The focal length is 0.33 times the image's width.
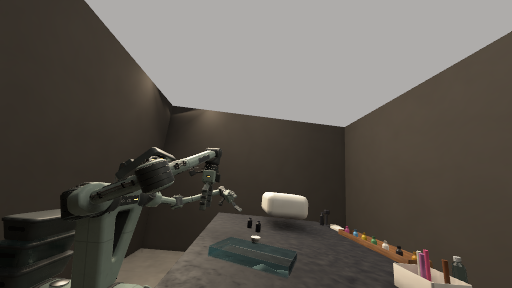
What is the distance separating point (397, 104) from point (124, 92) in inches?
132.94

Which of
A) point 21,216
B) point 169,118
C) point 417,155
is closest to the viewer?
point 21,216

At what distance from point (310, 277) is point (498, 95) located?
202.6 centimetres

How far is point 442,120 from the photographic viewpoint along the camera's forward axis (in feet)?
5.971

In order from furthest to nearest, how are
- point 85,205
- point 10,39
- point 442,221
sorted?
point 442,221, point 10,39, point 85,205

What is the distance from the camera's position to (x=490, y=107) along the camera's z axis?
57.79 inches

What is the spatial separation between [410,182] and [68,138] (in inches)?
133.26

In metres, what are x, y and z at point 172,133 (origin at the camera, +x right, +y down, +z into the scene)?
(-1.522, -0.191, 3.338)

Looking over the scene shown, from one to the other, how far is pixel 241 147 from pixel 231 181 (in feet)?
2.091

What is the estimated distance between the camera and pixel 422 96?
206.2 centimetres

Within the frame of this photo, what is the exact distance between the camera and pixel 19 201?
1.219 metres

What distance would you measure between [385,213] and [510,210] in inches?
46.53

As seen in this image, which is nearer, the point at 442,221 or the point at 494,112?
the point at 494,112

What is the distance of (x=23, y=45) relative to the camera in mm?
1145

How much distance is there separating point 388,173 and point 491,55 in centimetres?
145.3

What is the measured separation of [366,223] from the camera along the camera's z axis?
2.716m

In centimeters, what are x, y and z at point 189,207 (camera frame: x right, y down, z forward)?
(-111.8, 106.7, 307.9)

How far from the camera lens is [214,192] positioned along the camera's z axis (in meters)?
1.447

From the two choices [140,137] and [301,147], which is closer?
[140,137]

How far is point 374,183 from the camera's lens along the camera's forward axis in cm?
264.8

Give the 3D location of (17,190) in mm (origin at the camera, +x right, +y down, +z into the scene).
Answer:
(-1564, 305, 1201)

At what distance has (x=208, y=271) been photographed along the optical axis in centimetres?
70.5

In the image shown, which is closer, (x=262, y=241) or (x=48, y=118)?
(x=262, y=241)
